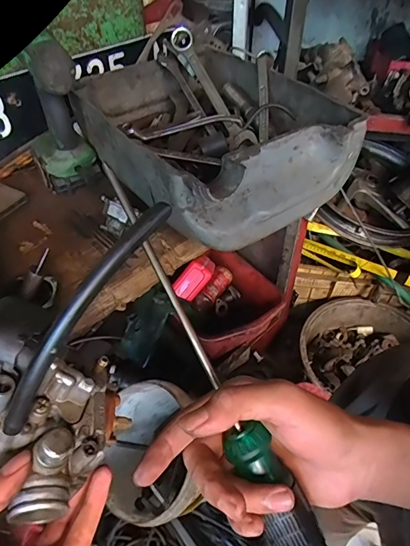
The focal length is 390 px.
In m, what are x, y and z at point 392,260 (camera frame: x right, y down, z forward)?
(0.470, -0.032, 0.983)

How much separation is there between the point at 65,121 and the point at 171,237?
0.219 metres

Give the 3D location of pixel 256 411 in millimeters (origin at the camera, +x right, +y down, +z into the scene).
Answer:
(28, 76, 217)

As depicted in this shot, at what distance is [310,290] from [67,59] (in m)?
0.798

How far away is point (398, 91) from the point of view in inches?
35.21

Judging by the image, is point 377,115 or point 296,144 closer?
point 296,144

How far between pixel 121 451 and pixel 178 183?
484mm

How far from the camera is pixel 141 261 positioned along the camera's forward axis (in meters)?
0.510

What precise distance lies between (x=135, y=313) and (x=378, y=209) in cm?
67.8

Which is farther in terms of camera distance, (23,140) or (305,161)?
(23,140)

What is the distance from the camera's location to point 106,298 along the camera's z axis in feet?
1.570

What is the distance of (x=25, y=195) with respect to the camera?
0.581 m

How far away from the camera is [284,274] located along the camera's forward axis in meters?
0.899

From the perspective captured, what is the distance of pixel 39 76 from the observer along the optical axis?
0.465m

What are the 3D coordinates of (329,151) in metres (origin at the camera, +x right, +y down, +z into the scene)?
(0.159, -0.155, 0.505)

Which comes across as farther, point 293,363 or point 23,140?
point 293,363

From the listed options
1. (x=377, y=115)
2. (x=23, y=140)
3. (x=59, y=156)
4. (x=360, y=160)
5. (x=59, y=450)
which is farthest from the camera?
(x=360, y=160)

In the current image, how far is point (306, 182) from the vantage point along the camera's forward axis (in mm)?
504

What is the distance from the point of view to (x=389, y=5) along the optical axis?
1.097 meters

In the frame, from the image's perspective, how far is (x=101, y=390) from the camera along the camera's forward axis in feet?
0.788

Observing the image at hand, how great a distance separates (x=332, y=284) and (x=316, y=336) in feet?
0.515

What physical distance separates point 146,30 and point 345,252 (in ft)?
2.079

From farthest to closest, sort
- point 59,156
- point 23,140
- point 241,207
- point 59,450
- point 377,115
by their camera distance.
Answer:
point 377,115, point 23,140, point 59,156, point 241,207, point 59,450
